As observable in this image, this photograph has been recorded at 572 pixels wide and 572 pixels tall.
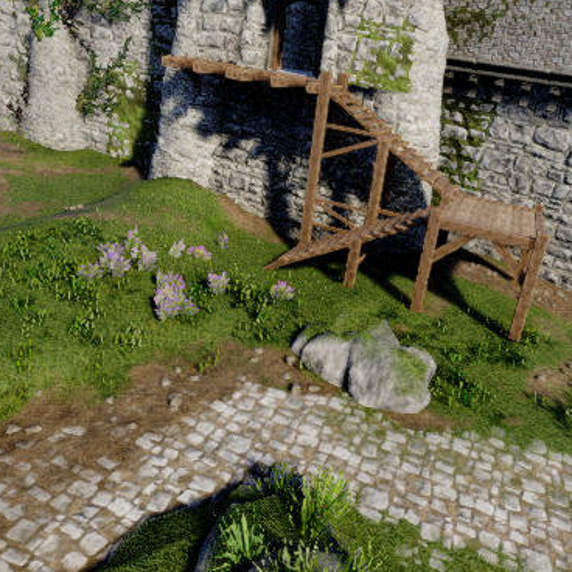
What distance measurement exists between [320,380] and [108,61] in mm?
20946

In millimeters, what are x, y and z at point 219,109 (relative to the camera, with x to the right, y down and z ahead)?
(-2670, -7398, 20504)

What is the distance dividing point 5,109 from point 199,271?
20353 millimetres

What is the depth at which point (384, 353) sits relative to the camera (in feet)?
38.5

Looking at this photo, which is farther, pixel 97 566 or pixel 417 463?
pixel 417 463

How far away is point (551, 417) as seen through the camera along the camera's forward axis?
11371 millimetres

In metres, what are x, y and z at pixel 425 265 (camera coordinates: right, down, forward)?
(4.15, -0.65, 14.32)

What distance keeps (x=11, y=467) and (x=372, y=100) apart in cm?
1472

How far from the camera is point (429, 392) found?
37.1 ft

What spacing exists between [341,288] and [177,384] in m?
6.45

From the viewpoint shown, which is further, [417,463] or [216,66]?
[216,66]

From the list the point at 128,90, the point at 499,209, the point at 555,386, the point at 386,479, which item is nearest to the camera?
the point at 386,479

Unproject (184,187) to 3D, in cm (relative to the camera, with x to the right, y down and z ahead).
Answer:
(-384, -393, 1970)

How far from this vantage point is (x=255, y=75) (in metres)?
17.3

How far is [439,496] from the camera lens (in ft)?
30.5

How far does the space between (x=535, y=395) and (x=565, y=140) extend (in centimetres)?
958

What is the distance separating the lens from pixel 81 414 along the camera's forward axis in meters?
10.6

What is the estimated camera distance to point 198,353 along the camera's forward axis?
12.6 metres

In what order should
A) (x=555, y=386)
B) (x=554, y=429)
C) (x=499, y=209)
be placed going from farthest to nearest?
(x=499, y=209) > (x=555, y=386) > (x=554, y=429)

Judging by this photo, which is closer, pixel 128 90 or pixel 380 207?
pixel 380 207

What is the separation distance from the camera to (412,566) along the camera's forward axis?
8.07 m

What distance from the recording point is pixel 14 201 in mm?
20923

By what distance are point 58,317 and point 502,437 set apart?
1036 centimetres
